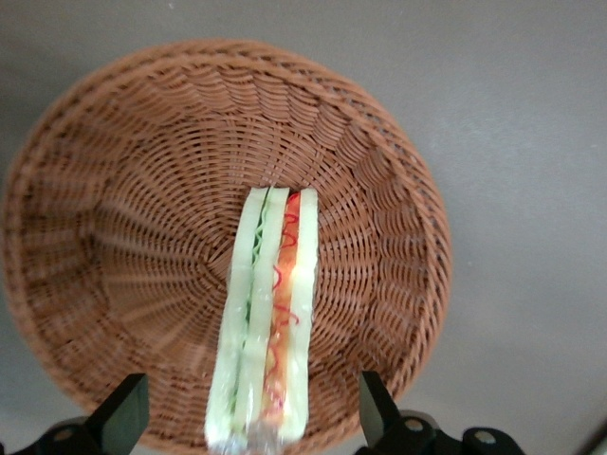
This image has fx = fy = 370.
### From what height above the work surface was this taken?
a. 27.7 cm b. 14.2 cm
a.

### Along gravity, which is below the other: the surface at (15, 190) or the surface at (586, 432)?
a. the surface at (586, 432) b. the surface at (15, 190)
a.

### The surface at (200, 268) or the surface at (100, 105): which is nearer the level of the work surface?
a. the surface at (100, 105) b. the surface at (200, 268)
b.

